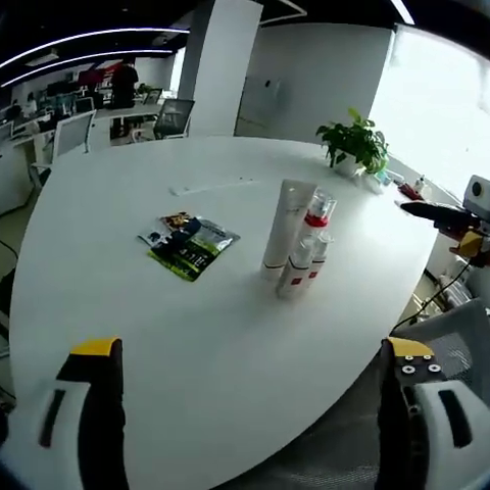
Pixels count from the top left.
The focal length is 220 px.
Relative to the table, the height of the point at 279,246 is 3.2 inches.
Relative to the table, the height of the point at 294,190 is 6.9 inches.
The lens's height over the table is 11.3 inches.
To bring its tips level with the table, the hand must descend 6.7 inches.
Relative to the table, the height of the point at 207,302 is 0.0 inches.
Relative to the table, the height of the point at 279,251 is 2.8 inches.
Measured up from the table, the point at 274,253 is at 2.5 inches.
